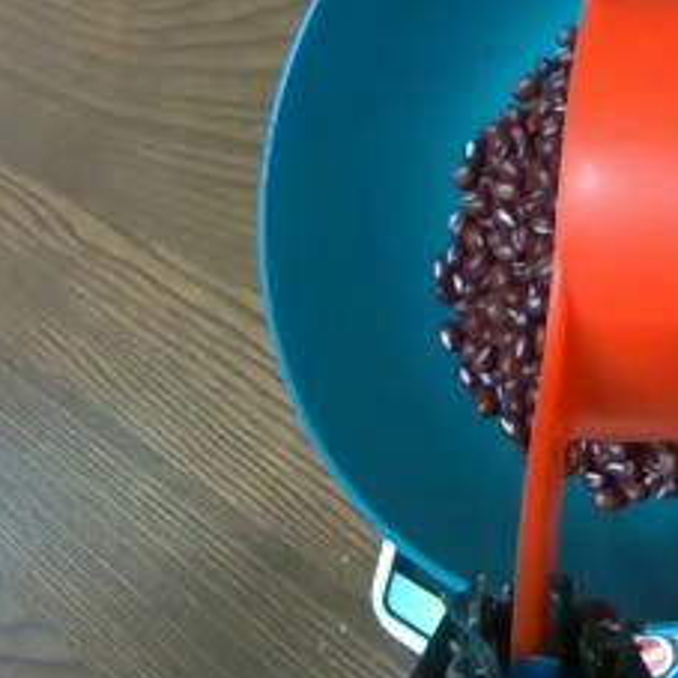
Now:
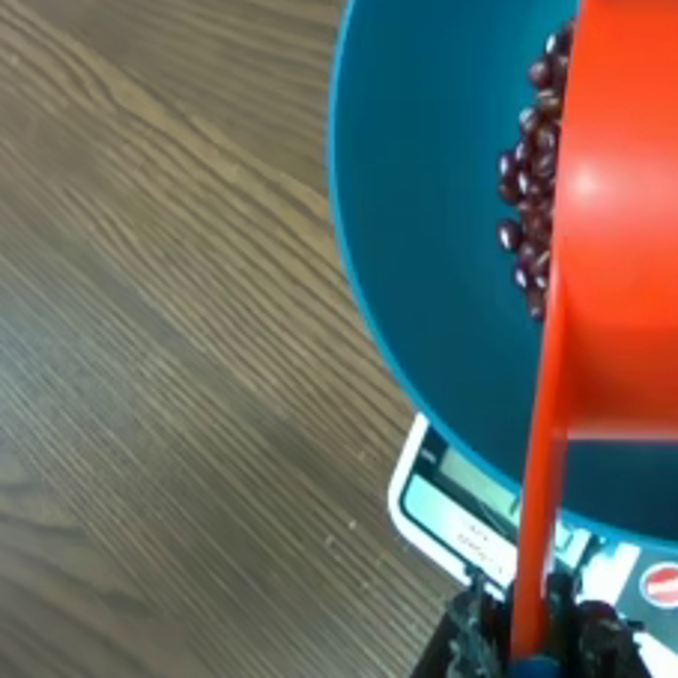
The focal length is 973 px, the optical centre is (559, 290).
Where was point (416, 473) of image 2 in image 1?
[396, 574]
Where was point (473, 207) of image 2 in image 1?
[413, 308]
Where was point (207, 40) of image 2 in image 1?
[160, 169]
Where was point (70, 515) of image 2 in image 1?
[70, 648]
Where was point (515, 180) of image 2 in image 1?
[450, 282]
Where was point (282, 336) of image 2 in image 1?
[257, 448]
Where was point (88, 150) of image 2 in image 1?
[57, 287]
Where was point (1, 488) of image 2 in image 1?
[1, 628]
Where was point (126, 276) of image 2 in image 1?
[104, 405]
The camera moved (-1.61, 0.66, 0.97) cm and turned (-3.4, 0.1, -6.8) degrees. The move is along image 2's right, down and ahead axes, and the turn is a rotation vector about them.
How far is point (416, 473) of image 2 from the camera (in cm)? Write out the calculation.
In image 1: (396, 574)
Lens distortion: small
With the camera's turn undone = (396, 574) rotated by (3.4, -0.1, 6.8) degrees = (368, 492)
Shift in x = 368 - 416 = -48 px
Pixels from centre = 368 - 559 = -191 px
Depth = (focal length * move right - pixels from centre * move ahead) / shift = (973 * (-1.61) - (-191) * 0.97) / (-48) = (-1566.53 - (-185.27)) / (-48) = -1381.26 / (-48) = 28.8 cm
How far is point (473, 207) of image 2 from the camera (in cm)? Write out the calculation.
In image 1: (413, 308)
Lens distortion: small
With the camera's turn undone = (413, 308) rotated by (3.4, -0.1, 6.8) degrees = (413, 233)
Shift in x = 413 - 473 = -60 px
Pixels from centre = 413 - 559 = -146 px
Depth = (focal length * move right - pixels from centre * move ahead) / shift = (973 * (-1.61) - (-146) * 0.97) / (-60) = (-1566.53 - (-141.62)) / (-60) = -1424.91 / (-60) = 23.7 cm
